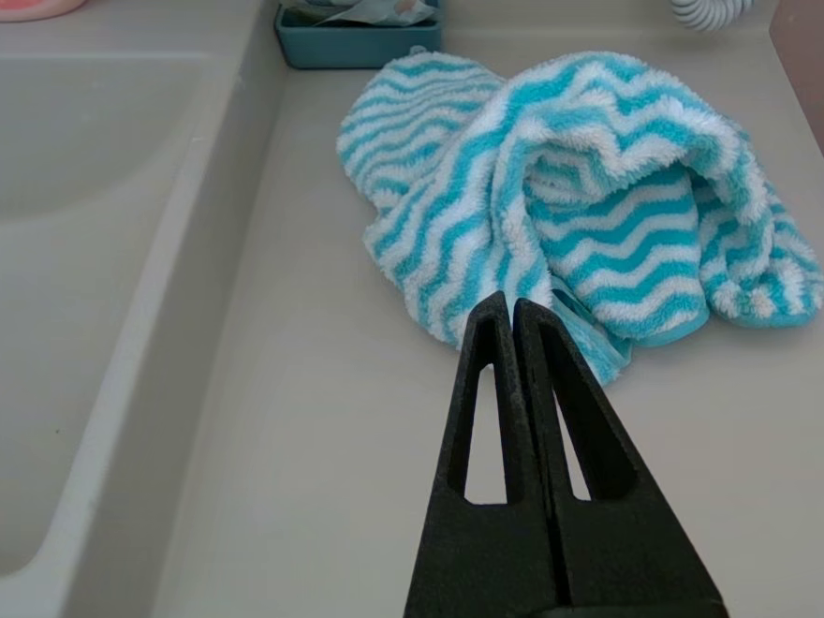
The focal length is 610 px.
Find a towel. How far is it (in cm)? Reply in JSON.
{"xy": [582, 187], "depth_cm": 27.0}
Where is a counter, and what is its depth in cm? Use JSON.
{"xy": [338, 422], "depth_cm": 29.7}
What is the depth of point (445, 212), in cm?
27.8
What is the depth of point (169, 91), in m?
0.363
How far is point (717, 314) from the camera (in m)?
0.323
